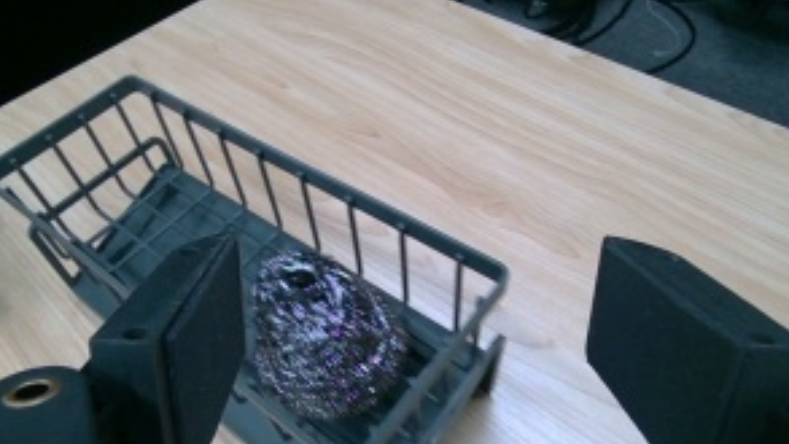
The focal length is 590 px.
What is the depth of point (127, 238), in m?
0.33
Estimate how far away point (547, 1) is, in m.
1.47
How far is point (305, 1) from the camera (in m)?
0.54
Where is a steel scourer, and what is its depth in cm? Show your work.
Position in the image: (324, 335)
Edge pixels: (326, 421), (331, 262)
Size in the image = sqrt((331 - 326)^2 + (421 - 262)^2) = 159 px
Real size: about 5.9 cm
Depth = focal length * real size / size in the image = 590 * 5.9 / 159 = 21.9 cm
